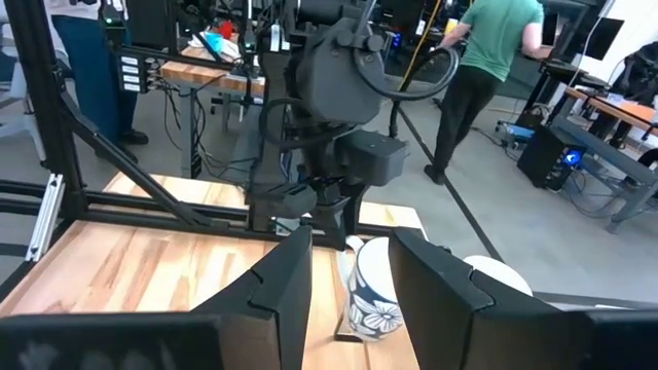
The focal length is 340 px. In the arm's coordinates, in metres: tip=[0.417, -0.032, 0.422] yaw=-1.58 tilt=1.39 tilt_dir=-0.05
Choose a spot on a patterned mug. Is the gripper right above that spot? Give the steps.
Patterned mug: at (372, 293)
Going straight down, the gripper lands: below the picture
Gap right in the picture ≈ 0.070 m
Gap up in the picture ≈ 0.146 m
Picture right, in the arm's axes = (cos(yaw), sin(yaw)) = (cos(-1.58), sin(-1.58)) = (-0.009, -1.000)
Picture up, in the arm's axes = (-sin(yaw), cos(yaw)) = (1.000, -0.009)
Move = gap right · picture right + gap up · picture up = 0.070 · (-0.009, -1.000) + 0.146 · (1.000, -0.009) = (0.145, -0.071) m
Goal = tip + move = (0.417, -0.032) + (0.145, -0.071) = (0.562, -0.103) m
Length of the move = √(0.145² + (-0.071)²) = 0.161 m
Lined up (within 0.02 m)? 0.161 ≥ 0.02, so no
